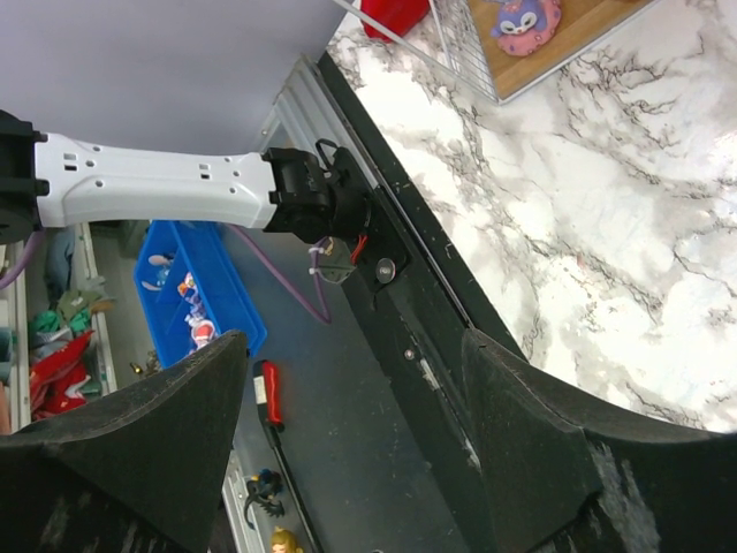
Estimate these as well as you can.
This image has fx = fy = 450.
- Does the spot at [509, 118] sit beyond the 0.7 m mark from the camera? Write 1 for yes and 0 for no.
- 0
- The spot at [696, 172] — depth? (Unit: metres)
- roughly 0.327 m
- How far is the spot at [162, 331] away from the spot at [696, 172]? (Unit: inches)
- roughly 32.8 in
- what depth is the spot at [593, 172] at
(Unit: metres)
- roughly 0.379 m
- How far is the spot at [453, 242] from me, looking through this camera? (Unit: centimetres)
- roughly 47.8 cm
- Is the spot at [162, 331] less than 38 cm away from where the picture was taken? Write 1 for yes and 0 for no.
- 0
